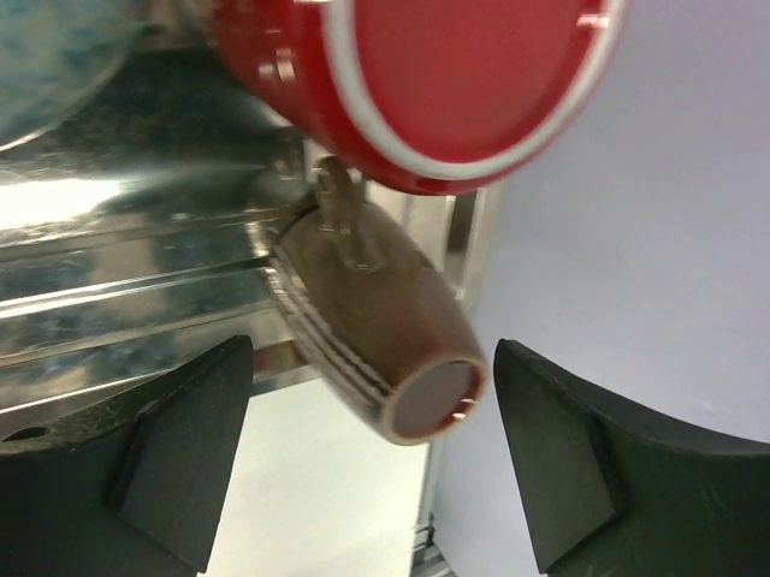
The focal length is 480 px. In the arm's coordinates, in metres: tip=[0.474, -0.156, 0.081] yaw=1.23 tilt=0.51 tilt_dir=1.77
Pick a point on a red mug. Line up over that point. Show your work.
Red mug: at (434, 95)
Spot straight below the gripper: (373, 346)
Offset right in the image ≈ 0.006 m
Offset up in the image ≈ 0.079 m
Image right, in the arm's axes = (cos(yaw), sin(yaw)) = (cos(1.23), sin(1.23)) = (0.334, 0.942)
Image up, in the arm's axes = (-sin(yaw), cos(yaw)) = (-0.942, 0.334)
Move = offset right × image right + offset up × image up = 0.006 × (0.334, 0.942) + 0.079 × (-0.942, 0.334) = (-0.072, 0.032) m
Target = tip + move = (0.474, -0.156) + (-0.072, 0.032) = (0.402, -0.124) m
Length of the move = √((-0.072)² + 0.032²) = 0.079 m
Lined up already (within 0.02 m)? 0.079 ≥ 0.02, so no
